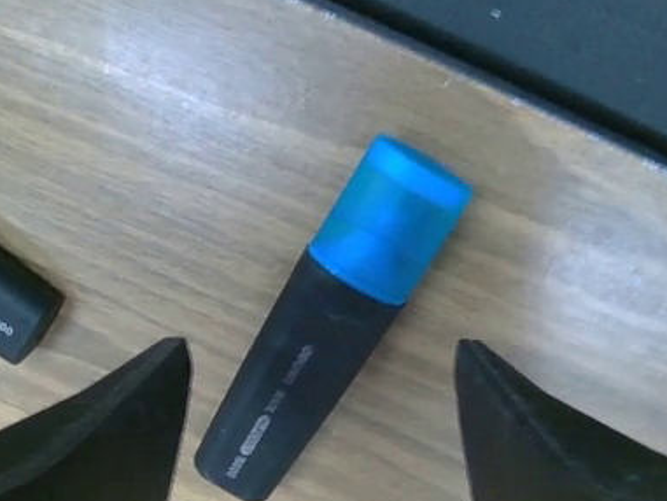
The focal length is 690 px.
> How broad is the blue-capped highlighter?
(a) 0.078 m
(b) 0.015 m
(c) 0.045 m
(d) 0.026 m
d
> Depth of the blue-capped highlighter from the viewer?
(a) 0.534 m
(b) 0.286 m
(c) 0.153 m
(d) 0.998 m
c
